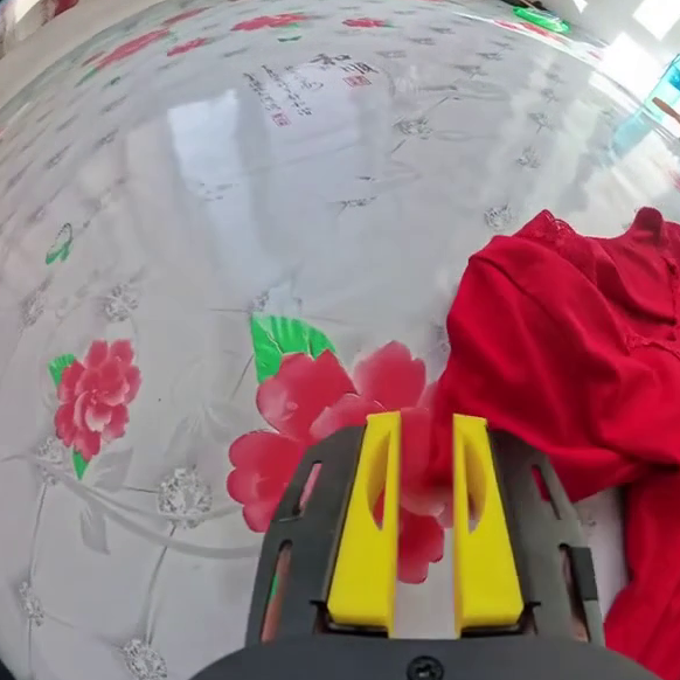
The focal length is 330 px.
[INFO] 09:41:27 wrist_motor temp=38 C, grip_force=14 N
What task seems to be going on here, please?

It looks like the gripper is being used to handle or fold a garment lying on the surface.

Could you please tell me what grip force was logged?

The logged grip force was 14 N.

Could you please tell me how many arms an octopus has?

An octopus has eight arms.

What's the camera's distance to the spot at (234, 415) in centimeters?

Approx. 21.6 centimeters

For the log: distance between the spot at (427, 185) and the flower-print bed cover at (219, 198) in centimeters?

Approx. 19.7 centimeters

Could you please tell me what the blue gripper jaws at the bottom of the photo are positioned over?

The gripper jaws are actually yellow, and they are over a printed flower on the surface.

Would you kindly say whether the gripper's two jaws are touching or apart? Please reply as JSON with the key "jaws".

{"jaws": "apart"}

